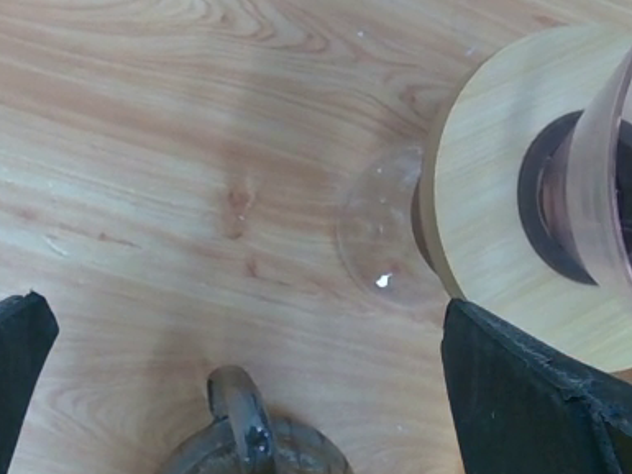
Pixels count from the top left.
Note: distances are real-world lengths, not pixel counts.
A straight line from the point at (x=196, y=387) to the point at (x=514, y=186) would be 0.191 metres long.
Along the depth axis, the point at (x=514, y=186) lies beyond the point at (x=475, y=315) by 0.107 metres.
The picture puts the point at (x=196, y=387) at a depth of 0.352 metres.
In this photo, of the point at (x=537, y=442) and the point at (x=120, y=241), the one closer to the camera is the point at (x=537, y=442).
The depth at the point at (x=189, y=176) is 0.355 metres.
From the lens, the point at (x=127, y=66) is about 0.348 metres away.
